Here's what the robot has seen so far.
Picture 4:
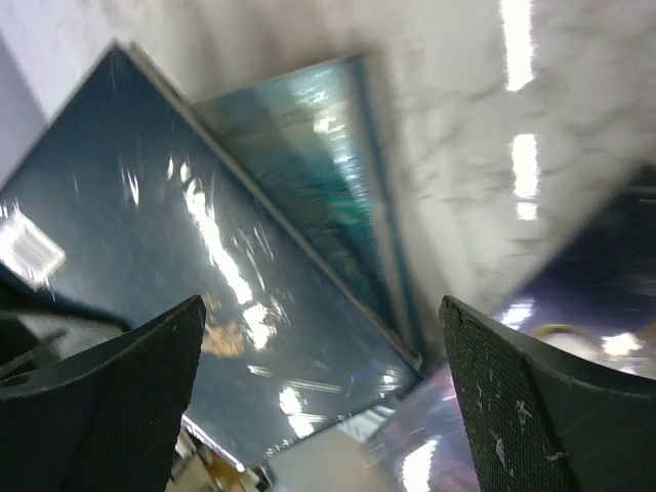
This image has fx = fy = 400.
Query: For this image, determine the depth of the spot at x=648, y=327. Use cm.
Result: 13.3 cm
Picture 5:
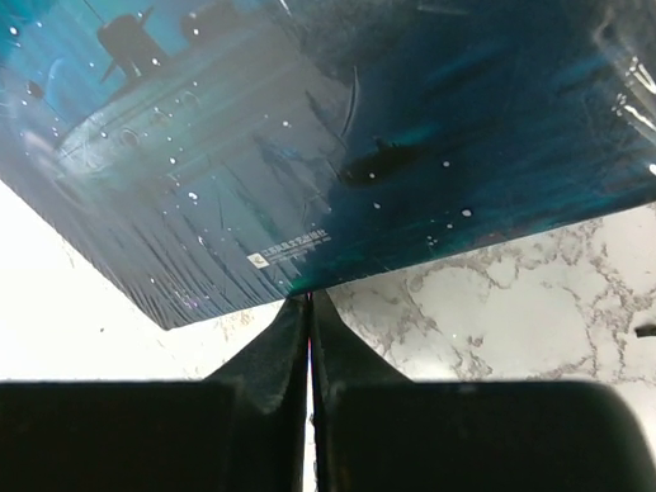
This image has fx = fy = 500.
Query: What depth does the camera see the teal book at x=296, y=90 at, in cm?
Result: 9.2 cm
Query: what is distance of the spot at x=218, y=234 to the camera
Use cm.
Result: 12.4 cm
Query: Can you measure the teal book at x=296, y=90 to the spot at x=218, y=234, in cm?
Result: 4.7 cm
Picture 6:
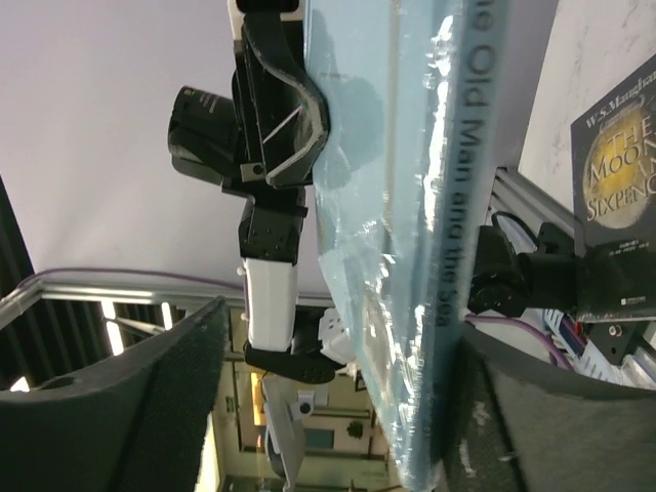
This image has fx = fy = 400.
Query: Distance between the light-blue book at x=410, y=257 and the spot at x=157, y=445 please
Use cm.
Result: 7.0 cm
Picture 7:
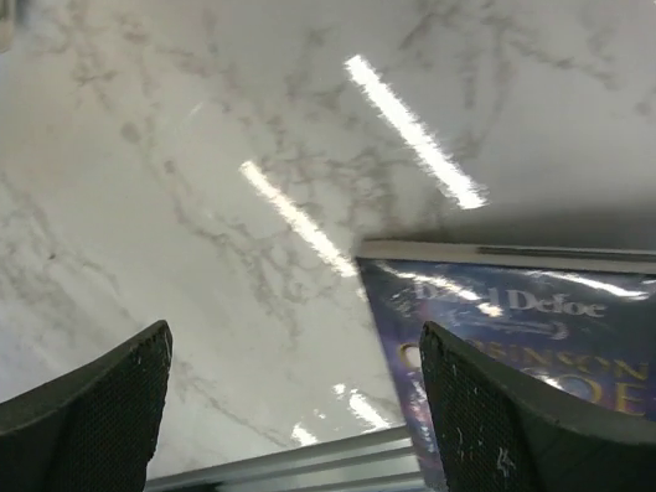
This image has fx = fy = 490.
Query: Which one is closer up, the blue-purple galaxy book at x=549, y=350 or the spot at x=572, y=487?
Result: The spot at x=572, y=487
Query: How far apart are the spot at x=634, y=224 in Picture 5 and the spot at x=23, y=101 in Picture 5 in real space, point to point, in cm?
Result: 13.8 cm
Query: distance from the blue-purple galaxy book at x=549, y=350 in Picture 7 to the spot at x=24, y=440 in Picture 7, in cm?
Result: 22.6 cm
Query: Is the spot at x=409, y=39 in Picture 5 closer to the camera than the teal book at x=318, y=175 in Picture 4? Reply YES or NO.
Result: YES
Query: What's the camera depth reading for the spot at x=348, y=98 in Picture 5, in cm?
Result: 9.0 cm
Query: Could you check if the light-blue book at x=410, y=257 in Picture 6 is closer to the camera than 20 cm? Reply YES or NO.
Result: YES
